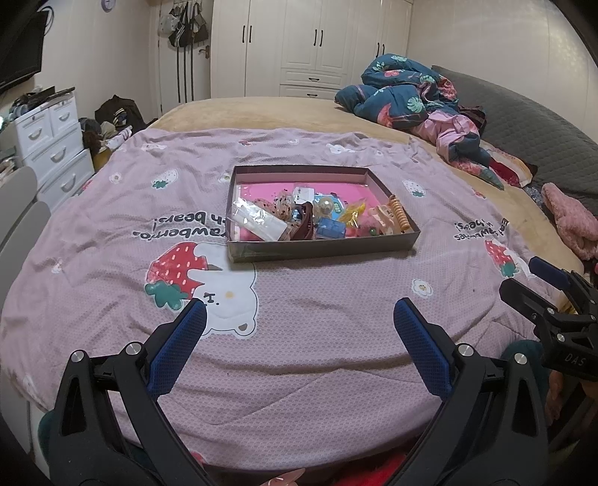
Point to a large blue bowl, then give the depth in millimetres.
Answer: Not in view.
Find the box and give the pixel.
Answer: (321, 250)
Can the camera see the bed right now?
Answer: Yes.
